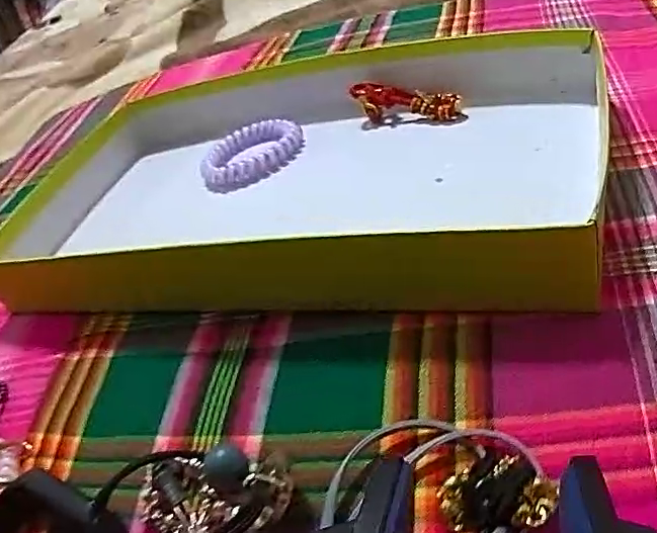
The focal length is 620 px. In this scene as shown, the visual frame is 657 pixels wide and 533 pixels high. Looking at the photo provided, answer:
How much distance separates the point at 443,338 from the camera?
18.4cm

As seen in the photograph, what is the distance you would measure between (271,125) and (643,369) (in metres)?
0.233

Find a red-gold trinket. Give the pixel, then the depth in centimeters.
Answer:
(408, 102), 29.3 centimeters

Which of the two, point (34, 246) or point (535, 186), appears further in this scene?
point (34, 246)

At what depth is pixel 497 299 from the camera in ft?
0.591

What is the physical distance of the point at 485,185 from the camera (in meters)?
0.236

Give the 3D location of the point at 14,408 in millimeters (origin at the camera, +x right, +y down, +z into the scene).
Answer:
(-135, 54, 234)

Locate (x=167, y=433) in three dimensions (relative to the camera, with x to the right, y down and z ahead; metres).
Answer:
(-0.054, 0.052, 0.194)

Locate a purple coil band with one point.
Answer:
(251,153)

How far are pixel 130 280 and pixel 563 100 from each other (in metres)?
0.205

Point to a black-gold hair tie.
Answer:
(497, 497)

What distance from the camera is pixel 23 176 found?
45.0 centimetres

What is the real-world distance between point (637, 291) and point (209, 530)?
0.465 feet

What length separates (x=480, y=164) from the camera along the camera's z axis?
0.814 ft

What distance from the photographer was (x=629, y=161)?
0.735 feet

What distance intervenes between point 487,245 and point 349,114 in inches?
6.76

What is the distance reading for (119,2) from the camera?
4.269 ft

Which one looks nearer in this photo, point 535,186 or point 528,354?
point 528,354

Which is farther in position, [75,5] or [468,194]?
[75,5]

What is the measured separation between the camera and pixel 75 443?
20.5cm

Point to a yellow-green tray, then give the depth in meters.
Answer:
[305,279], 0.201 meters
